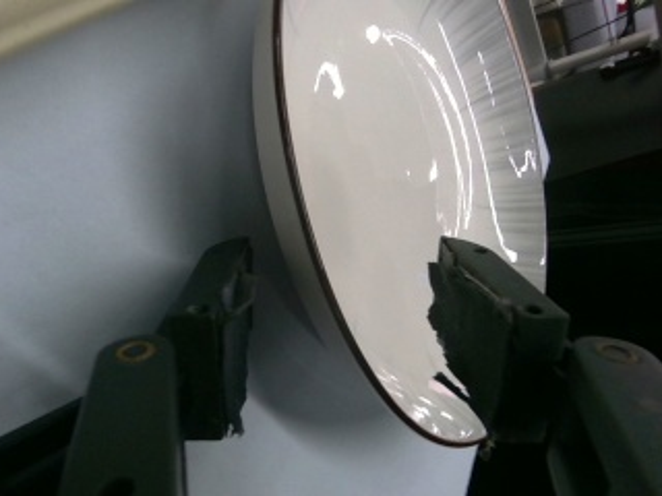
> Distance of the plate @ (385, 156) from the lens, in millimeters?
167 millimeters from the camera.
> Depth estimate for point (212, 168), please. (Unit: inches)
Looks like 4.3 inches.
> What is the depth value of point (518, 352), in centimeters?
About 7.0 centimeters from the camera.
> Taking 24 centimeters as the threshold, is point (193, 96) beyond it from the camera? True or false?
false
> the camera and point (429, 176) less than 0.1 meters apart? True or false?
false
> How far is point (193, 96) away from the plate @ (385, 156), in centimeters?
Roughly 8.1 centimeters in a straight line.
